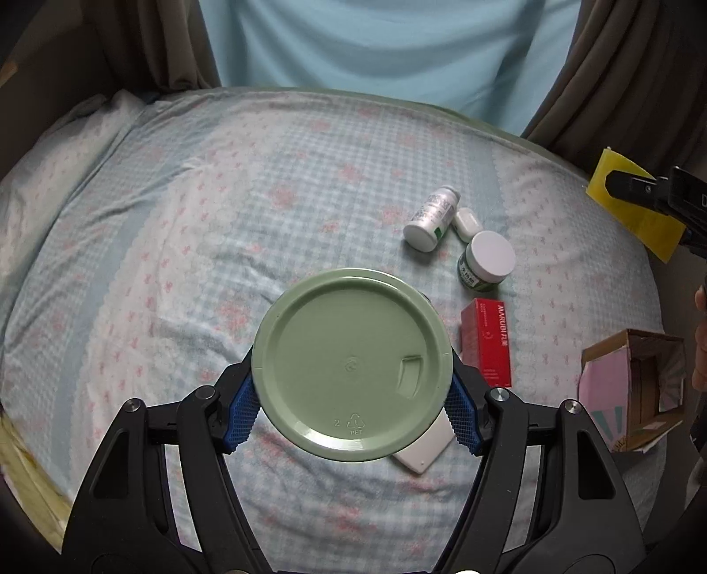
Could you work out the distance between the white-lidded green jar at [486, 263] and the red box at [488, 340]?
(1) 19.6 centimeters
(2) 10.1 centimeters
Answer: 2
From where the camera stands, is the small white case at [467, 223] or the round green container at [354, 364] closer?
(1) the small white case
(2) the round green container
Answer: 2
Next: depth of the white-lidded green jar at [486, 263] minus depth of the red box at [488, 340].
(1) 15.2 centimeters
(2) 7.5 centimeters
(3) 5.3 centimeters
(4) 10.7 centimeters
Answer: 3
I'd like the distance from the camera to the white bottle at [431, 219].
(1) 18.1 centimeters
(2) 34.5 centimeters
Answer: 2
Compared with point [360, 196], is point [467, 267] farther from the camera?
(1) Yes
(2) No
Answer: 2
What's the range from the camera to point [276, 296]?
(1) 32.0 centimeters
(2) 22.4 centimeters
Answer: 1
